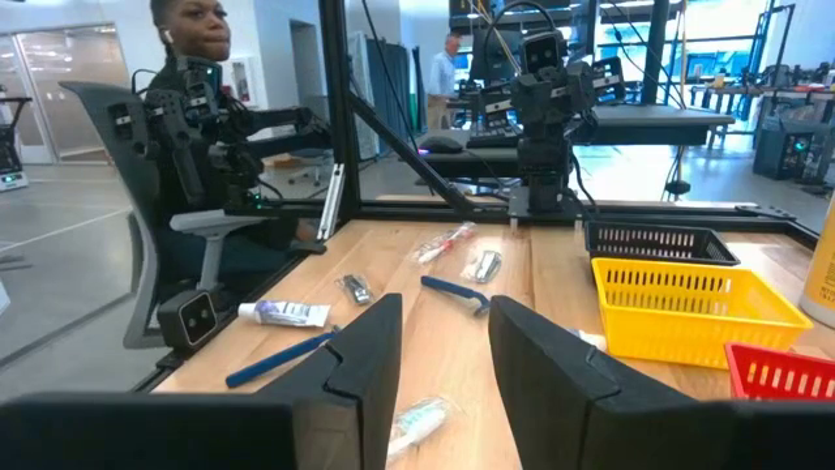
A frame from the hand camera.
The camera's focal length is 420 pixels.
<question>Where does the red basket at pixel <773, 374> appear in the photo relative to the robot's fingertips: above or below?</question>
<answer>below</answer>
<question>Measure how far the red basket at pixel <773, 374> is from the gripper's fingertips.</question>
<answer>32.6cm</answer>
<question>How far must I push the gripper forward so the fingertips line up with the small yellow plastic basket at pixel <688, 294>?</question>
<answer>29.5cm</answer>
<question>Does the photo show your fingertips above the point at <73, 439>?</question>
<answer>yes</answer>
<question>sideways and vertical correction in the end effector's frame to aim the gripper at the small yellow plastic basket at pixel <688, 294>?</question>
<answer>right: 27.3cm, then down: 15.2cm</answer>
